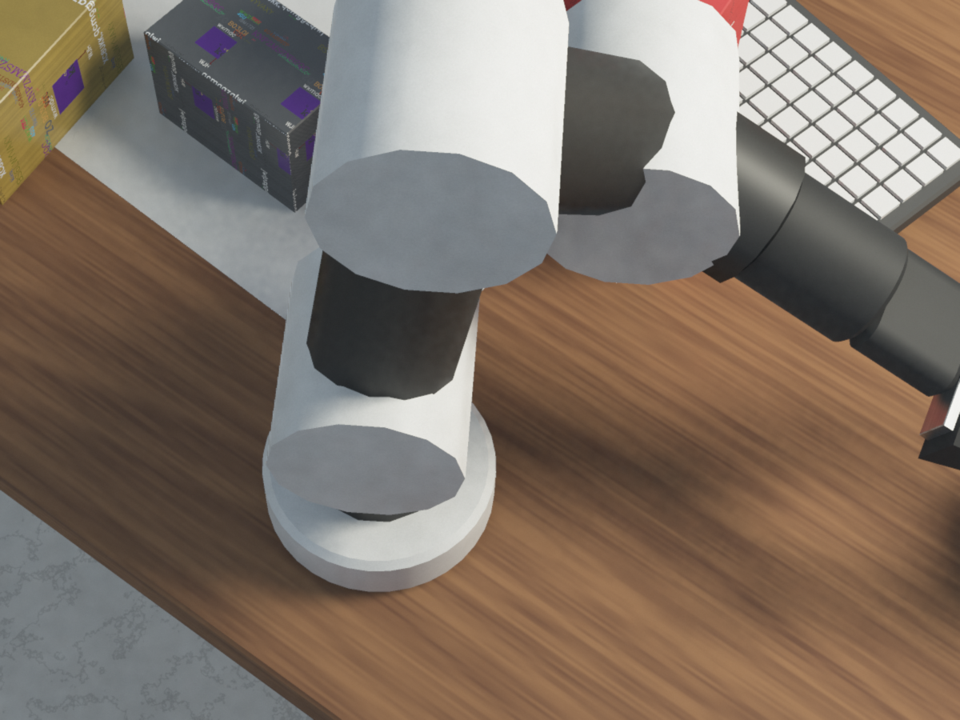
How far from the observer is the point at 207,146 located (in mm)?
1110

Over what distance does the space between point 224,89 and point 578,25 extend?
0.269 m

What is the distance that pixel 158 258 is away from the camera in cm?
107.3

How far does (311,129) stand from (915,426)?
37.9 cm

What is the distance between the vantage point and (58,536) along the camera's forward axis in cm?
198.0

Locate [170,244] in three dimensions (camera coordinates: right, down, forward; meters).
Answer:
(-0.181, -0.068, 1.078)

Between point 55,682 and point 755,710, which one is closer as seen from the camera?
point 755,710

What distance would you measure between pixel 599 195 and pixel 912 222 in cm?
37.6

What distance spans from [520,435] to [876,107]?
31.1cm

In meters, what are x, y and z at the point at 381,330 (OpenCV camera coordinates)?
(-0.042, -0.013, 0.787)

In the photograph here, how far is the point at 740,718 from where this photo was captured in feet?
3.095

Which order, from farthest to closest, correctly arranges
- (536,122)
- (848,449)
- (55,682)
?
(55,682) → (848,449) → (536,122)

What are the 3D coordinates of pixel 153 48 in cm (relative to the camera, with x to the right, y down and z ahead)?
(-18.9, -18.1, 106.6)

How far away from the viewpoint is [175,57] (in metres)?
1.053

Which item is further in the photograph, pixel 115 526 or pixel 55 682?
pixel 55 682

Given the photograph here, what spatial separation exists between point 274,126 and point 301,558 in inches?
9.57

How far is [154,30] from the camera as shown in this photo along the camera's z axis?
3.475ft

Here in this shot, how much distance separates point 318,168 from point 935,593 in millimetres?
473

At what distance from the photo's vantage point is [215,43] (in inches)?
41.56

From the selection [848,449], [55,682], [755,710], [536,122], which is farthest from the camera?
[55,682]

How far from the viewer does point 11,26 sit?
106.0cm

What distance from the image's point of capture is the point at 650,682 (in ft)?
3.122
